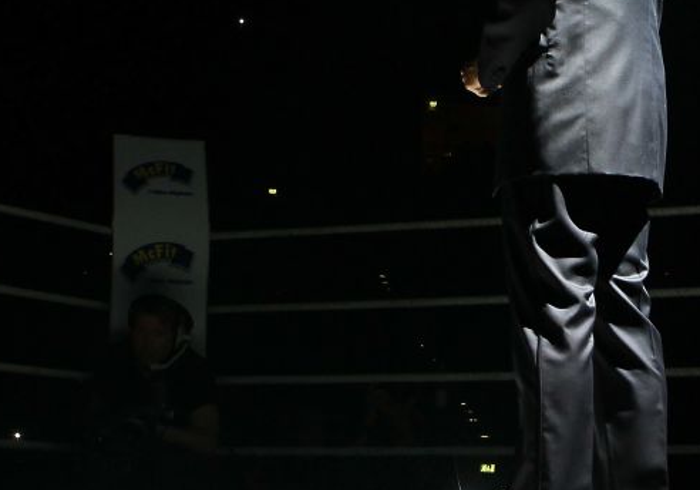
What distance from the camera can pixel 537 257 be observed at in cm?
247

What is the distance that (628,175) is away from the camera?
8.24 feet

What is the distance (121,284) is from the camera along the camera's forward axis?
5.13 m

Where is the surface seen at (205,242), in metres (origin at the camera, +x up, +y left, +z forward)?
(0.01, 0.49, 5.31)

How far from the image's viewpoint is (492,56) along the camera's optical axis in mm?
2503

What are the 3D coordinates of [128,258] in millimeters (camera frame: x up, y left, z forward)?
(-44, 734, 5149)

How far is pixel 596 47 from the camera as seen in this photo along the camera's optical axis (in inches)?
100

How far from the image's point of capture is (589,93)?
2507 mm

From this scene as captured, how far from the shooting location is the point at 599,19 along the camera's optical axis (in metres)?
2.56

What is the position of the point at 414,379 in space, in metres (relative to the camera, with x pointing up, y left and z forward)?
(-0.44, -0.21, 5.11)

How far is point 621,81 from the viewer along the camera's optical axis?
254 cm

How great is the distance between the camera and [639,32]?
260 centimetres
